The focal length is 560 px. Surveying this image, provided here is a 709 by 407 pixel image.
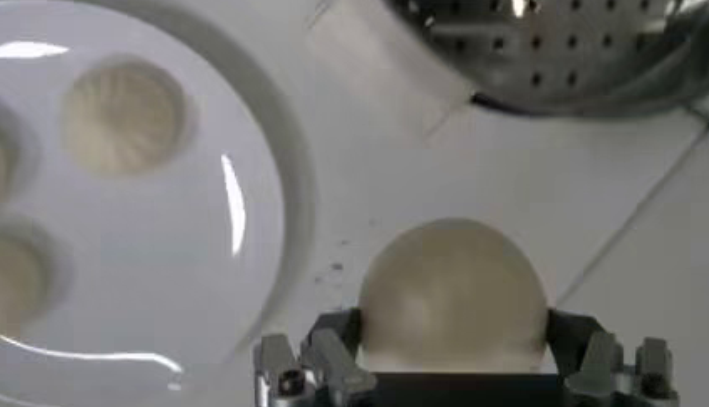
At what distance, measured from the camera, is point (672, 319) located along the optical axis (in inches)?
20.93

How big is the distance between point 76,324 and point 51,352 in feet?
0.10

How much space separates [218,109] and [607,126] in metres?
0.34

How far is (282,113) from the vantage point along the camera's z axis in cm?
46.6

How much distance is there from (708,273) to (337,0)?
19.09 inches

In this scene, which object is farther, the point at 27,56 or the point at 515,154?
the point at 515,154

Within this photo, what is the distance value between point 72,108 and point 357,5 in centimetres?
26.2

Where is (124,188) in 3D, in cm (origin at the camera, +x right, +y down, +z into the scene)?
(-17.8, -1.2, 46.2)

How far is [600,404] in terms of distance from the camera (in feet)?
0.47

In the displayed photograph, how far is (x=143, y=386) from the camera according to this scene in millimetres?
489

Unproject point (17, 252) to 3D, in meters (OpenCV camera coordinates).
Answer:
(-0.255, 0.037, 0.461)

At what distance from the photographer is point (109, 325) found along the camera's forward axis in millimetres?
480

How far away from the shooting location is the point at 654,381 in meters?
0.15

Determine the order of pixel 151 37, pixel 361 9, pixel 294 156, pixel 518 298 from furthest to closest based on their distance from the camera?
pixel 294 156
pixel 151 37
pixel 361 9
pixel 518 298

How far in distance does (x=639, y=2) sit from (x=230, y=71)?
306 mm

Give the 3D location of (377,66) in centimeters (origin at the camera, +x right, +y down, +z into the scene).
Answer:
(1.2, -6.8, 27.5)

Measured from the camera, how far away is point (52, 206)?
0.46 metres

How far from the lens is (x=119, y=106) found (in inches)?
17.05

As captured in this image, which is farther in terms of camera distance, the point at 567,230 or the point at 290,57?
the point at 567,230

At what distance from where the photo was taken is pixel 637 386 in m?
0.15

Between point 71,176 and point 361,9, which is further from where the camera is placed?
point 71,176

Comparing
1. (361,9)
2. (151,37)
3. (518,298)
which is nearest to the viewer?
(518,298)

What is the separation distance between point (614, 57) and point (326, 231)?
26.8cm
